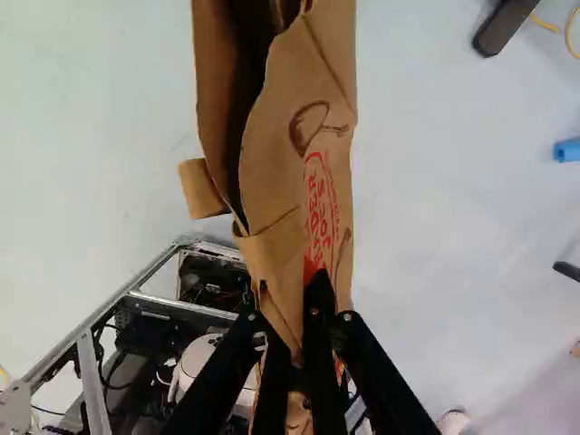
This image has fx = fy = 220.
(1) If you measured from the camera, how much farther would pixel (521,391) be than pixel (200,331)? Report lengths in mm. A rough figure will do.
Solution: About 611 millimetres.
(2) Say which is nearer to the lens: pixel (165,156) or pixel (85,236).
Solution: Pixel (165,156).
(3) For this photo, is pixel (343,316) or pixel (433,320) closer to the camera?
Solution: Pixel (343,316).
